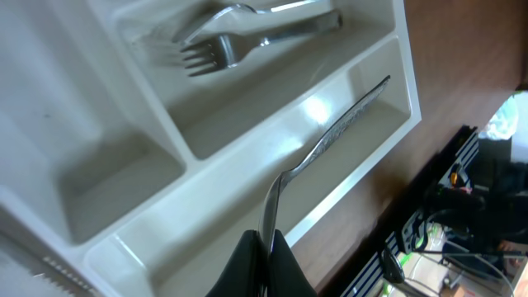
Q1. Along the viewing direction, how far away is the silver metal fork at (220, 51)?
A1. 8.4 inches.

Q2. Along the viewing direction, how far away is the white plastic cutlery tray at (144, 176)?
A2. 7.1 inches.

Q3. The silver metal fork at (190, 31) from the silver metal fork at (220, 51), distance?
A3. 1.1 inches.

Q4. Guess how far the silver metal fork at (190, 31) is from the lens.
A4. 7.8 inches.

